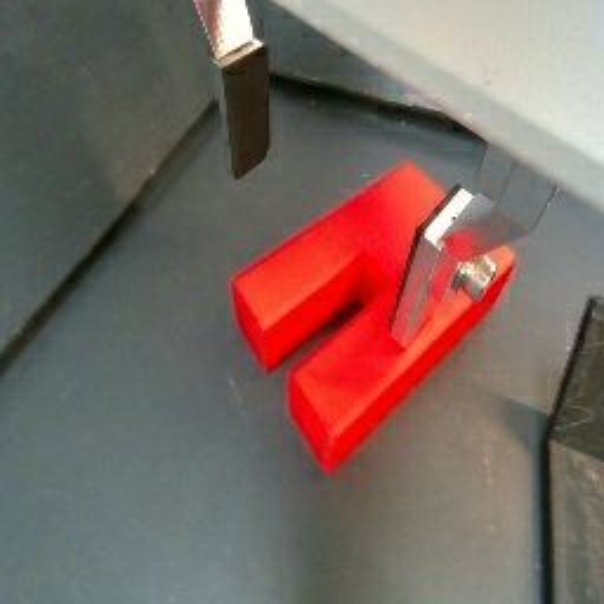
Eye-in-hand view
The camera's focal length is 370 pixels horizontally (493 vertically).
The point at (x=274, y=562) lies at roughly 11.9cm from the camera.
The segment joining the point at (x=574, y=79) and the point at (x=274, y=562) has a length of 11.9cm.
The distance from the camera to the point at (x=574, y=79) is 5.4cm.
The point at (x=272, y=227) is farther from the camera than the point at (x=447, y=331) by 5.7cm.
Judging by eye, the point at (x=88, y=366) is 15.4cm from the camera.
